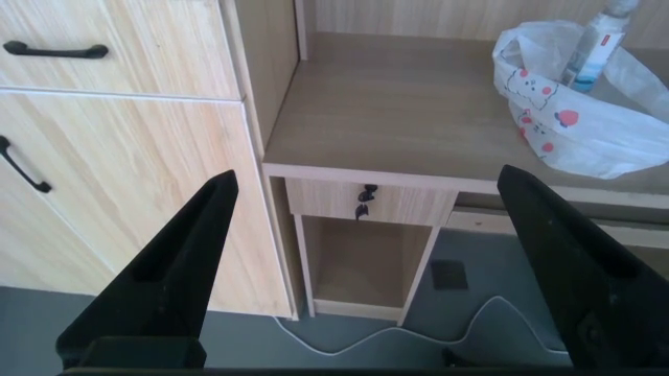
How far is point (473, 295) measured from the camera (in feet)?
3.36

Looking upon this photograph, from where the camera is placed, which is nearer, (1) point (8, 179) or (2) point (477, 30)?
(1) point (8, 179)

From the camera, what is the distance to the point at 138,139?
480 mm

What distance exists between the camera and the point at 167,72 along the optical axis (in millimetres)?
402

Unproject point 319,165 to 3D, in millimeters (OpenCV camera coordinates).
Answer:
(-23, -43, 499)

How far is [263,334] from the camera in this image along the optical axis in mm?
950

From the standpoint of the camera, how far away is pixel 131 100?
43.2 cm

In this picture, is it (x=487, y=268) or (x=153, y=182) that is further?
(x=487, y=268)

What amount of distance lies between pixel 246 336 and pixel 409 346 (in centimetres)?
45.3

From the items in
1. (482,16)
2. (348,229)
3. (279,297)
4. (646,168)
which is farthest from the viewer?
(348,229)

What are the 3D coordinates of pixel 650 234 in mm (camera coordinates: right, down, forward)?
(532, 66, 572)

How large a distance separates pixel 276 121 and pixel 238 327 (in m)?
0.66

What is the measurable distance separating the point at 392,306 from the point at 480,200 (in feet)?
1.50

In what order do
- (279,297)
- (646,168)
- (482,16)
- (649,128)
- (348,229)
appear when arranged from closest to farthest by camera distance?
(649,128) → (646,168) → (482,16) → (279,297) → (348,229)

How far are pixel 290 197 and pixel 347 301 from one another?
458mm

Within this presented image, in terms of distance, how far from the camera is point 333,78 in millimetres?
639

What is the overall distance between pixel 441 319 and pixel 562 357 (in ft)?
1.11

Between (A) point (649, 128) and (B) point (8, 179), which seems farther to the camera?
(B) point (8, 179)

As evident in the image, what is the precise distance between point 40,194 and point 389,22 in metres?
0.74

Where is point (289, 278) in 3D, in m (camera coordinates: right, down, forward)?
(-0.104, 0.188, 0.769)

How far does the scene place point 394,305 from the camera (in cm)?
90.9

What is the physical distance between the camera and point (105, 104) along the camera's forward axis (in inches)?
17.33

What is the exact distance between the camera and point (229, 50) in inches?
14.83
